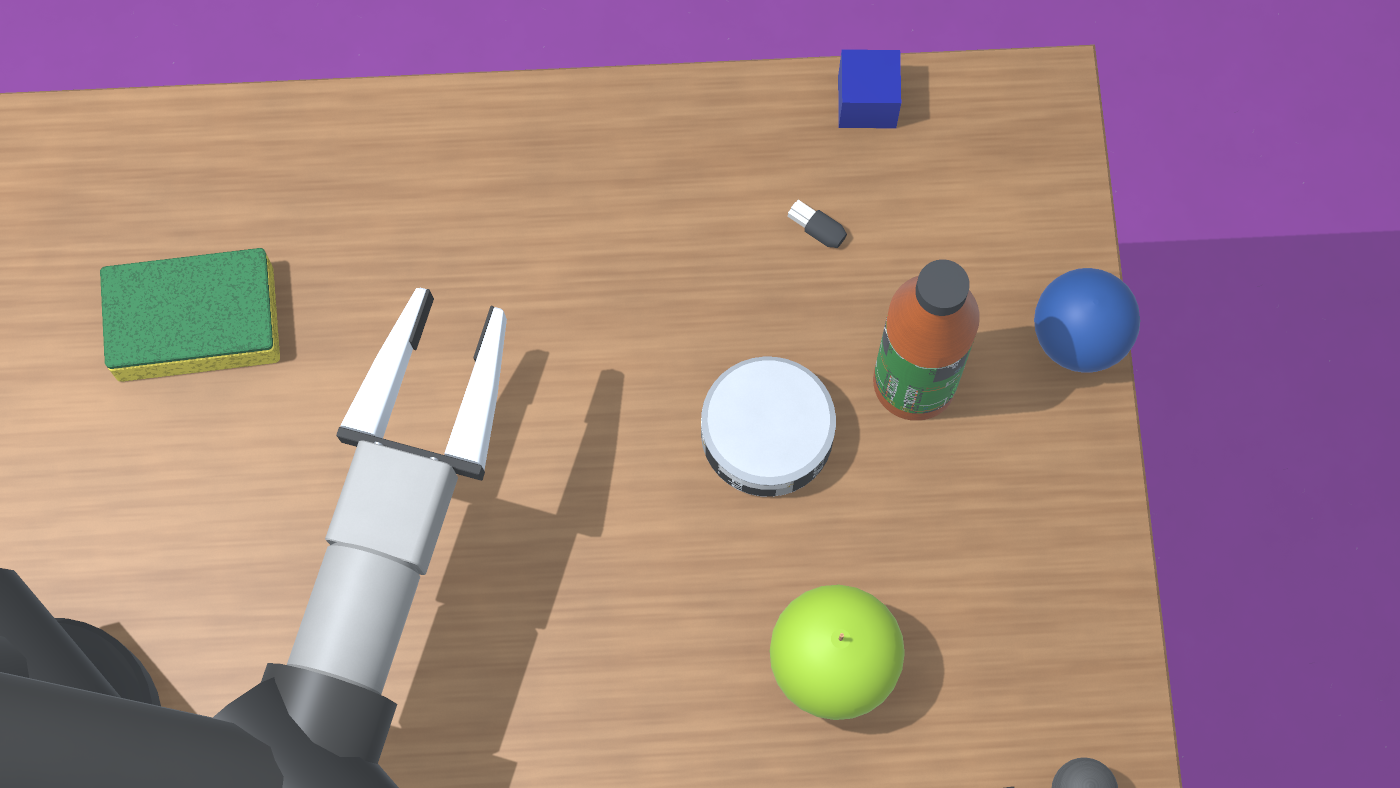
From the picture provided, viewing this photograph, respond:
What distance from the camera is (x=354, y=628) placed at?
1.24 m

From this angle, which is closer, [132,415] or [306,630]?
[306,630]

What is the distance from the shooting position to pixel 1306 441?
215.4cm

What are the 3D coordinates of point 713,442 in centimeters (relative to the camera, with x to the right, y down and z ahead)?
(0.8, 3.0, 140.5)

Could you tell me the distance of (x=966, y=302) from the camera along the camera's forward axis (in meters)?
1.31

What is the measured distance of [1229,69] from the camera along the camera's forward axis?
2278 mm

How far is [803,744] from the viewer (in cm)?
138.0

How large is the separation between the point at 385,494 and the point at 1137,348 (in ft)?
3.59

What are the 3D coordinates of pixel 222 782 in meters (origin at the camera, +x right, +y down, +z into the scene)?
(-0.249, 0.203, 1.172)

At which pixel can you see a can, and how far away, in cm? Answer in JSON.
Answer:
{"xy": [767, 426], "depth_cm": 140.8}

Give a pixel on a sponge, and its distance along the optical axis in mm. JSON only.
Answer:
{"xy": [189, 314], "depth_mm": 1433}

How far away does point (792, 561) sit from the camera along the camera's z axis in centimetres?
141.7

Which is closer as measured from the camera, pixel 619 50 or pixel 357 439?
pixel 357 439

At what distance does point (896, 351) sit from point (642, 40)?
1.01 meters

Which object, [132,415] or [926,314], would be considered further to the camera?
[132,415]

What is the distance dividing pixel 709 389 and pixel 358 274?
0.819 feet

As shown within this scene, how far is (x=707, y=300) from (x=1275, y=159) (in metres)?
0.98

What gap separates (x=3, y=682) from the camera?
111.2cm

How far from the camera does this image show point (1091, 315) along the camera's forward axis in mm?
1399
